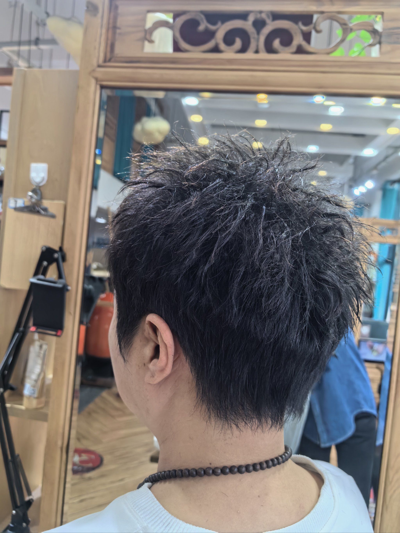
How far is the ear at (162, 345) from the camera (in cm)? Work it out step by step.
Endpoints: (156, 315), (155, 384)
Real span ≈ 6.0 cm
Apparent span = √((156 − 155)² + (384 − 315)²) = 69 px
Focal length ≈ 420 px
Depth = focal length × real span / apparent span = 420 × 6.0 / 69 = 36.5 cm
